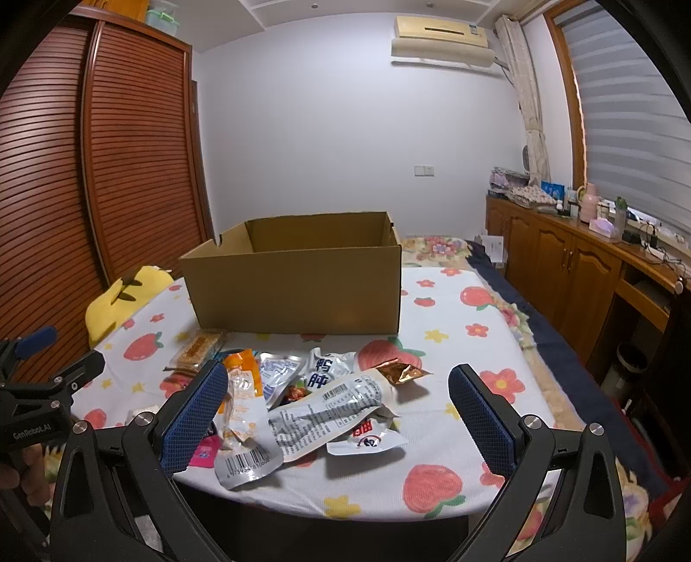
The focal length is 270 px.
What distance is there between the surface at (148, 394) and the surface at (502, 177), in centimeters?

The surface at (502, 177) lies at a distance from the surface at (148, 394) of about 239.6 cm.

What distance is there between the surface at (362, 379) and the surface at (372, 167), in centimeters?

The surface at (372, 167) lies at a distance from the surface at (362, 379) of about 211.2 cm.

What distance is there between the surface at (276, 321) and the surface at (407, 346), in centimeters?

The surface at (407, 346) lies at a distance from the surface at (276, 321) of about 17.9 cm.

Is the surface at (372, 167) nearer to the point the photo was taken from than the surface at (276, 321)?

no

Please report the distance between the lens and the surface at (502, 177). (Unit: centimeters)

The surface at (502, 177) appears at a camera distance of 174.0 cm.

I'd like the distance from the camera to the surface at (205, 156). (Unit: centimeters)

The camera sees the surface at (205, 156) at a depth of 205.9 cm.

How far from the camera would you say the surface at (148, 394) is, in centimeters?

From the lens, the surface at (148, 394) is about 25.2 cm away.

